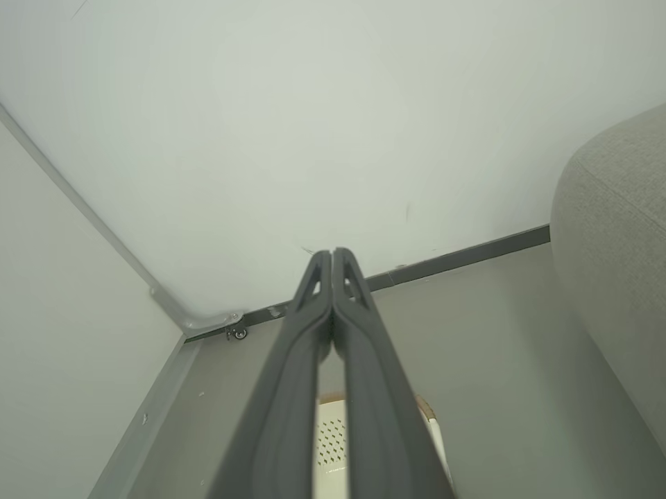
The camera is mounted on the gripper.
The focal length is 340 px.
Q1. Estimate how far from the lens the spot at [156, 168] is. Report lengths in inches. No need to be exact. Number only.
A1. 33

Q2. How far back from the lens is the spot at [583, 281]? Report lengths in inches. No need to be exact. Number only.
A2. 18

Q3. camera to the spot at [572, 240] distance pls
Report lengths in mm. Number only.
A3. 463

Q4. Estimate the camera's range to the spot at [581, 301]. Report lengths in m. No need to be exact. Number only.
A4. 0.47

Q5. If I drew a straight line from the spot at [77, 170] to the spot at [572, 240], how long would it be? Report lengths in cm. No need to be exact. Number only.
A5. 109

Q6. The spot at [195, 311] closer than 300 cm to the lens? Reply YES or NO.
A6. YES.

